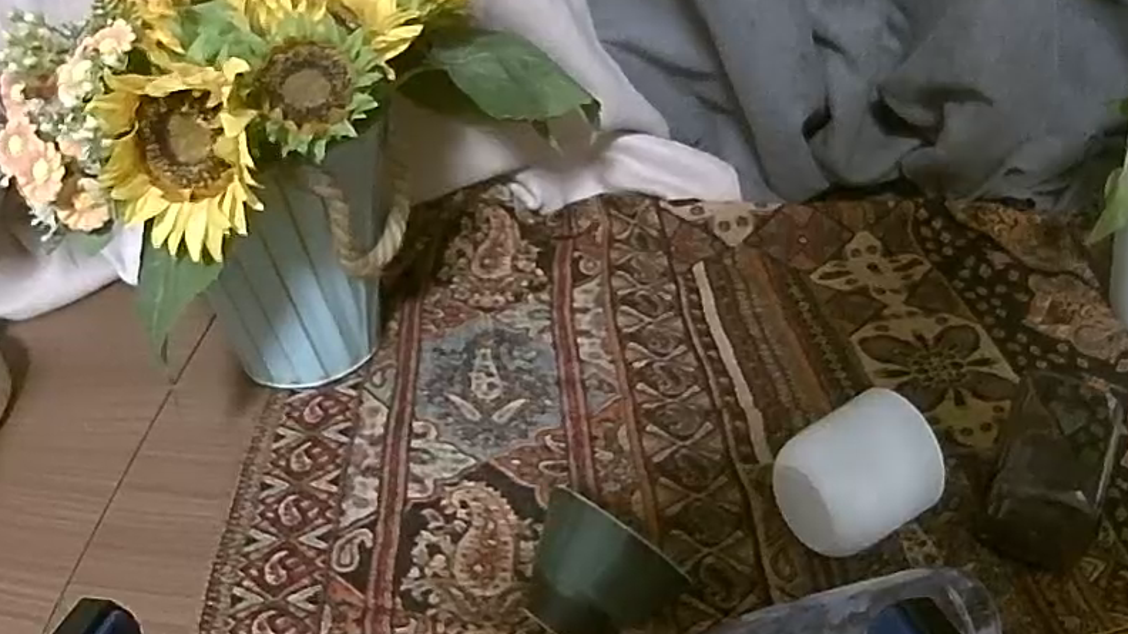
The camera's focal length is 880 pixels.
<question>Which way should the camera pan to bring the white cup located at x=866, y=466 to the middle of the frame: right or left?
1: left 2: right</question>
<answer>2</answer>
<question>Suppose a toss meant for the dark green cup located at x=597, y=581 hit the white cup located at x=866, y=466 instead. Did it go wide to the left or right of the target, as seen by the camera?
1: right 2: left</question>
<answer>1</answer>
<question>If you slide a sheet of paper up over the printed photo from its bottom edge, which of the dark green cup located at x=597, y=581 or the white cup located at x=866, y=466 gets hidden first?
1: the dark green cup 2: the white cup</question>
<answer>1</answer>
